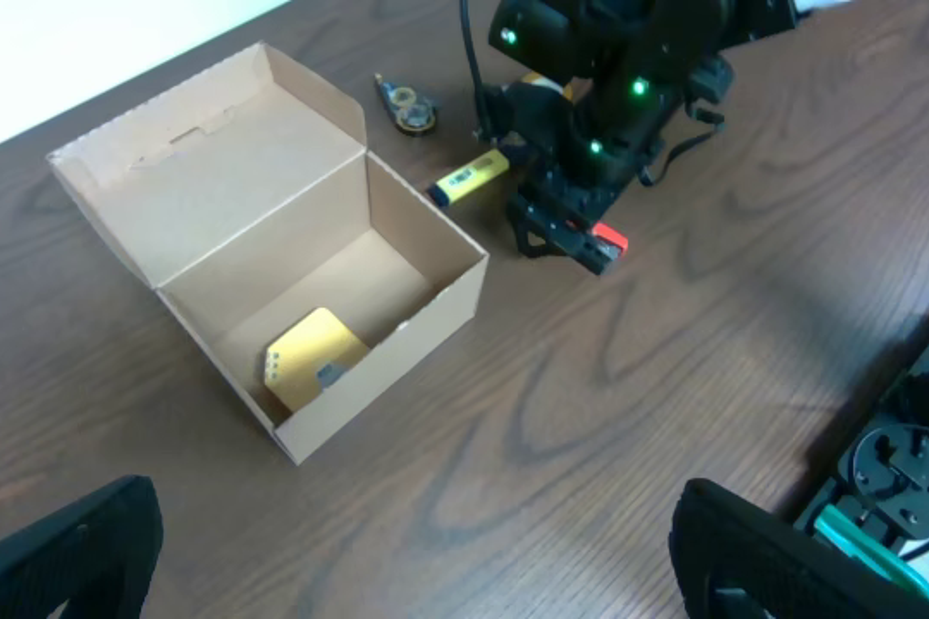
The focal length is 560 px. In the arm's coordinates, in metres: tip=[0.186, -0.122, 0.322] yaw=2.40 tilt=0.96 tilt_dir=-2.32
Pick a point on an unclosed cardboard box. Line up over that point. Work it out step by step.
Unclosed cardboard box: pixel (238, 196)
Where the gripper would land: (401, 589)
Offset right in the picture ≈ -0.129 m
Offset up in the picture ≈ 0.264 m
Picture right, in the arm's axes = (cos(yaw), sin(yaw)) = (cos(2.40), sin(2.40)) = (-0.737, 0.675)
Picture up, in the arm's axes = (-sin(yaw), cos(yaw)) = (-0.675, -0.737)
Move = offset right * picture right + offset up * picture up = -0.129 * (-0.737, 0.675) + 0.264 * (-0.675, -0.737) = (-0.083, -0.282) m
New position = tip + move = (0.186, -0.122) + (-0.083, -0.282) = (0.103, -0.404) m
Distance to move = sqrt((-0.083)^2 + (-0.282)^2) = 0.294 m
Lined up before moving (within 0.02 m)? 0.294 >= 0.02, so no
